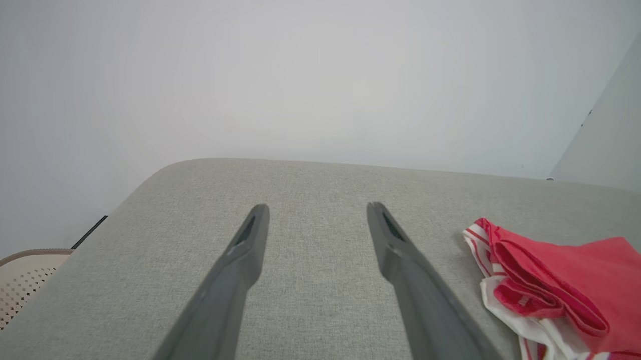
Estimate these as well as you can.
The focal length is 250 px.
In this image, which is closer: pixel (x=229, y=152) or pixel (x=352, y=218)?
Pixel (x=352, y=218)
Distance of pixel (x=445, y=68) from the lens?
555 mm
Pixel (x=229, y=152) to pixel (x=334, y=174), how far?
345 mm
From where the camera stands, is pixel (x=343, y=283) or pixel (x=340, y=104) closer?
Pixel (x=343, y=283)
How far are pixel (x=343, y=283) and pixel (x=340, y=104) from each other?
444 mm
